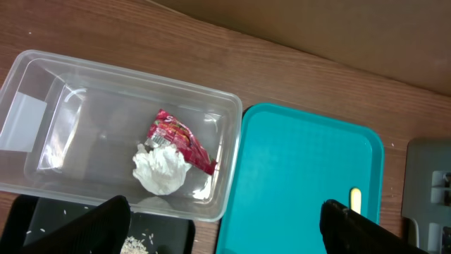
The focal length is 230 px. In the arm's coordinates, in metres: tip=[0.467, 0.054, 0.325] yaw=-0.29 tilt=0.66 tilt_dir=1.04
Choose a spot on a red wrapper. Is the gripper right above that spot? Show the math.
Red wrapper: at (168, 131)
Spot straight below the gripper: (192, 178)
Gap right in the picture ≈ -0.046 m
Gap up in the picture ≈ 0.081 m
Picture right, in the arm's axes = (cos(yaw), sin(yaw)) = (cos(-0.29), sin(-0.29)) = (0.958, -0.286)
Picture up, in the arm's axes = (-sin(yaw), cos(yaw)) = (0.286, 0.958)
Move = gap right × picture right + gap up × picture up = -0.046 × (0.958, -0.286) + 0.081 × (0.286, 0.958) = (-0.021, 0.091) m
Target = tip + move = (0.467, 0.054) + (-0.021, 0.091) = (0.446, 0.145) m
Length of the move = √((-0.021)² + 0.091²) = 0.093 m
Lined up (within 0.02 m)? 0.093 ≥ 0.02, so no
